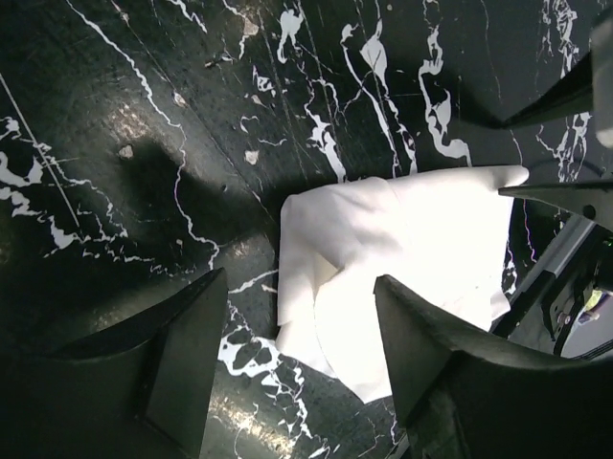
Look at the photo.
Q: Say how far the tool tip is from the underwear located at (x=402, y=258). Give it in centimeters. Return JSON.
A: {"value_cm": 7.4}
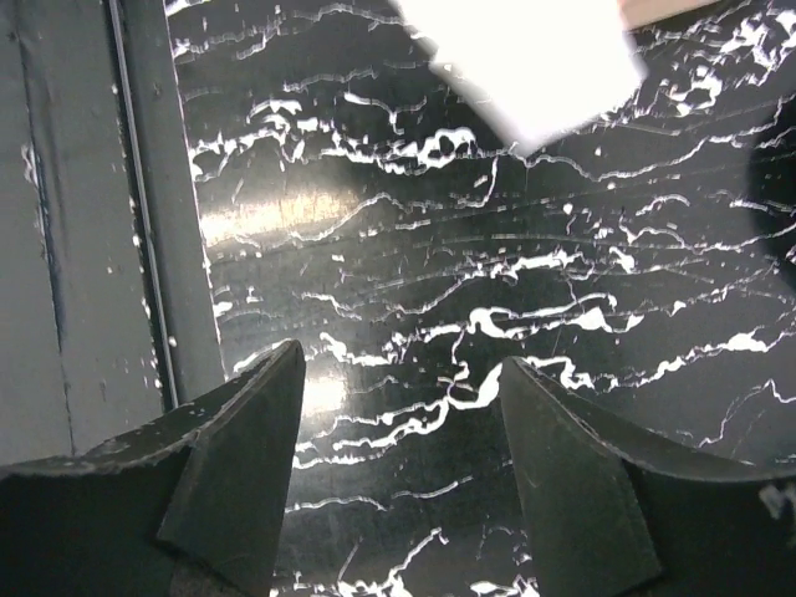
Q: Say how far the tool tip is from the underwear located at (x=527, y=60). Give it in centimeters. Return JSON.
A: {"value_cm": 30.2}
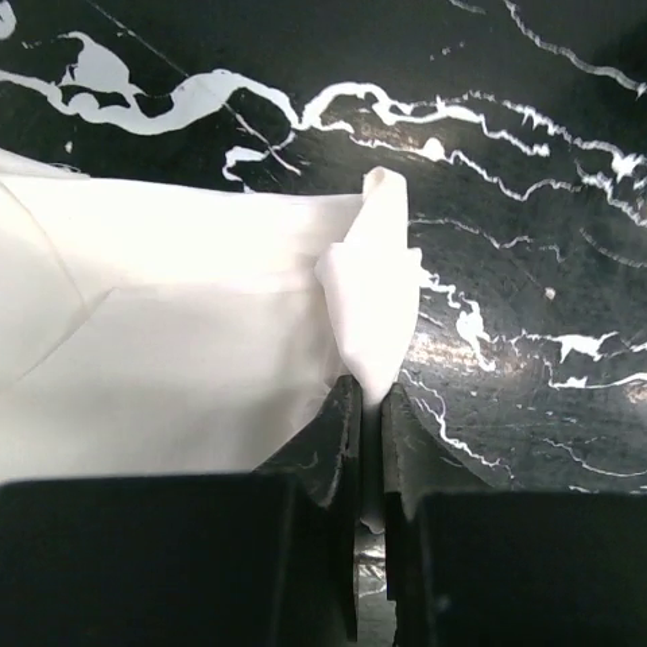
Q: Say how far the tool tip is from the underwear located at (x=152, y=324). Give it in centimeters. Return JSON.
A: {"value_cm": 6.4}
